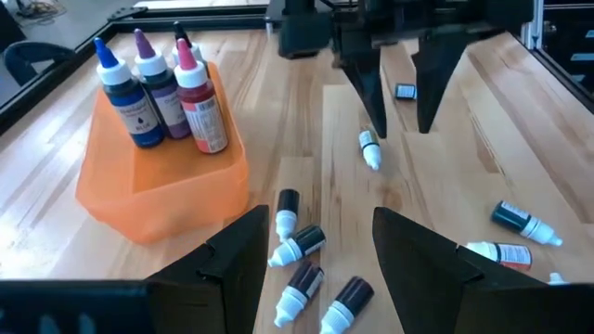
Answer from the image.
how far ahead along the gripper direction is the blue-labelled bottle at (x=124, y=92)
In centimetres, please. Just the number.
20.4

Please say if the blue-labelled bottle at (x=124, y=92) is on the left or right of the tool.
left

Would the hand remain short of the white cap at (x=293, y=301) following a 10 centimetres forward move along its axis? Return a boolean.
false

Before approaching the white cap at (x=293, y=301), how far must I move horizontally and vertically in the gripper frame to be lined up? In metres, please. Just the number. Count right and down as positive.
[-0.014, 0.102]

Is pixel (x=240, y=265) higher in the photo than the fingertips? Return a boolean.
false

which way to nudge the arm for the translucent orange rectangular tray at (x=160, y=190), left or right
left

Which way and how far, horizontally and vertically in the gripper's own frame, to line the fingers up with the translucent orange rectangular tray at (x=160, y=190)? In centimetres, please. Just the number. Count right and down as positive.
[-11.1, 3.2]

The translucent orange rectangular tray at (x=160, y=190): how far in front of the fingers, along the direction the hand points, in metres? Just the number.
0.101

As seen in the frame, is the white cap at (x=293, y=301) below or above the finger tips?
below

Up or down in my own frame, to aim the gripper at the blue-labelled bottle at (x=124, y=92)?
up

